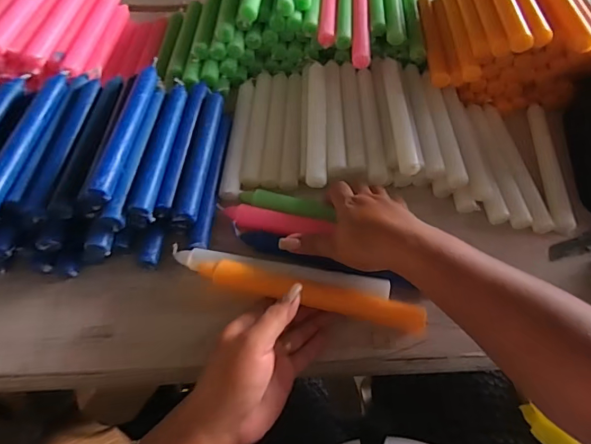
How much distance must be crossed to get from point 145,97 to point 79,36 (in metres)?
0.184

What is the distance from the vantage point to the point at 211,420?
301mm

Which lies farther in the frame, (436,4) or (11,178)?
(436,4)

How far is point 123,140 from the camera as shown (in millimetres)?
454

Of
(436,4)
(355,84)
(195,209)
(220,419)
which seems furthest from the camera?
(436,4)

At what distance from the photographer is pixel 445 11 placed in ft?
1.873

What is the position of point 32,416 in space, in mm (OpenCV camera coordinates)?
(-409, 298, 728)

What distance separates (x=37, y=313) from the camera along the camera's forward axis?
43.1cm

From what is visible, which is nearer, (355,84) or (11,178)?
(11,178)

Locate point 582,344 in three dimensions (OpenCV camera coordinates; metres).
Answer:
(0.194, 0.081, 0.273)

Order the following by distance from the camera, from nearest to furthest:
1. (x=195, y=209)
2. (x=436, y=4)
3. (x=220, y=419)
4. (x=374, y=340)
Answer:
(x=220, y=419)
(x=374, y=340)
(x=195, y=209)
(x=436, y=4)

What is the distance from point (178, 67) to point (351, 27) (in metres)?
0.244

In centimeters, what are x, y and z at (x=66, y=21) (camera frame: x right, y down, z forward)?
(-31.4, -28.0, 57.7)

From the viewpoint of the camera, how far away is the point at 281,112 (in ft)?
1.762

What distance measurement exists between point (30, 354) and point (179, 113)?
0.283 metres

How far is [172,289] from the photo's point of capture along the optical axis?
0.431 metres

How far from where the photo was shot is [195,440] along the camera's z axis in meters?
0.297

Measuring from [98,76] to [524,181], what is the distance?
0.548 metres

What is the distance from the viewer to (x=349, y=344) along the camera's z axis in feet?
1.281

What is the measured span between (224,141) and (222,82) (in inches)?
4.47

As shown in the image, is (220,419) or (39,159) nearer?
(220,419)

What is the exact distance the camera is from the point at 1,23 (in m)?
0.537

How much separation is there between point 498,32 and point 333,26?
21.2 cm
